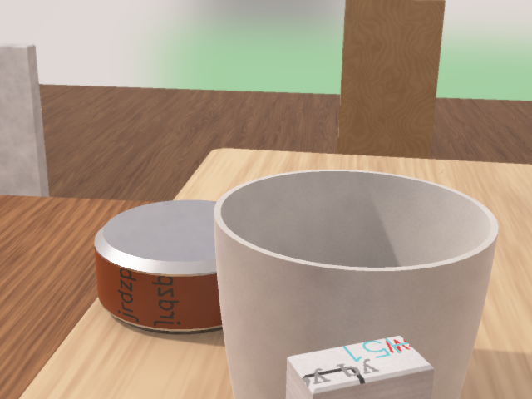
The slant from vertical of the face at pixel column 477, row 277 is 1 deg.
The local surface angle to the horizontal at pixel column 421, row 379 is 90 deg.
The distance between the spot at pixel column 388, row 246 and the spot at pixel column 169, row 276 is 9 centimetres.
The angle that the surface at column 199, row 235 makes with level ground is 0 deg.
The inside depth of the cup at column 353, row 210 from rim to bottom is 7 centimetres.
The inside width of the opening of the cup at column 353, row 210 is 9 centimetres.
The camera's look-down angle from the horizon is 20 deg.
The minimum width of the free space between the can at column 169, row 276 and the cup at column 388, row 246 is 2 centimetres.
